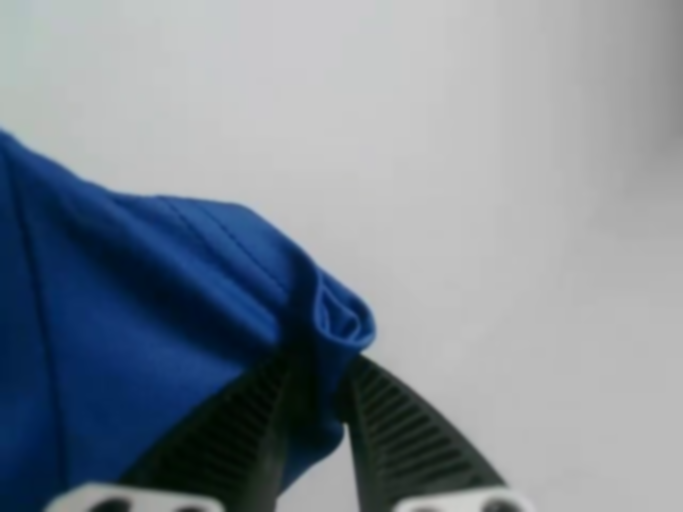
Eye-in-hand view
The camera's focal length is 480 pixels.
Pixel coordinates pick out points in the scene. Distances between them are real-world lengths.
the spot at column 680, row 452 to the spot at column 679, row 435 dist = 1.9 centimetres
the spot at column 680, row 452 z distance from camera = 51.9 centimetres
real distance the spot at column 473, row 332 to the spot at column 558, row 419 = 14.2 centimetres
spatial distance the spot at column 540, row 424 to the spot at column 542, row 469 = 5.4 centimetres
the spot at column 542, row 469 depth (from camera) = 56.3 centimetres
